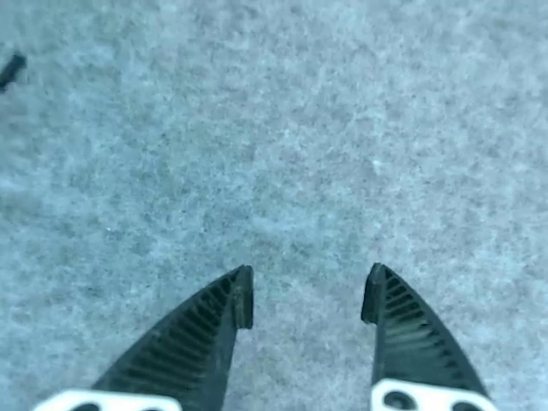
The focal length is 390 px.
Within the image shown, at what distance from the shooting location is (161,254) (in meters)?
0.12

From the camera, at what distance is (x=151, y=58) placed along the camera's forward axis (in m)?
0.12

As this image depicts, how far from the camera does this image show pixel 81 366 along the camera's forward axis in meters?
0.12

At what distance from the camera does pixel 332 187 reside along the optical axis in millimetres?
125

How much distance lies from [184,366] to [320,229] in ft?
0.20

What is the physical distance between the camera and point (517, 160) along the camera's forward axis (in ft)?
0.42

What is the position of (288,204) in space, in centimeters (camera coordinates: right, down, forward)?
(0.2, -0.1, 12.5)

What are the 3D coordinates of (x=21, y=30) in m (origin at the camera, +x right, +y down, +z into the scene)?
(-0.081, -0.054, 0.119)

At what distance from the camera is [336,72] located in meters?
0.12

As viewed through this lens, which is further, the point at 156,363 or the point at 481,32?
the point at 481,32

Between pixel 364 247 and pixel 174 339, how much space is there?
6.6 cm

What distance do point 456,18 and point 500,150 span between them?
0.04 metres

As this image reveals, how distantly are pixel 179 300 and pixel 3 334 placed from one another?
0.06 metres

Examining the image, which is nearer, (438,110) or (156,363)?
(156,363)

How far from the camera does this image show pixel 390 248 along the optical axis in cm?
12.7

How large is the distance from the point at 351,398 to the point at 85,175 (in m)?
0.11

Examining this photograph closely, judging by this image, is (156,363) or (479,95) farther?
(479,95)

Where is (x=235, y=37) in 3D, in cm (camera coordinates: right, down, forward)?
(-1.5, -5.3, 12.1)

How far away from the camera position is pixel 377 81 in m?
0.12

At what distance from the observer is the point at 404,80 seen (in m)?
0.12
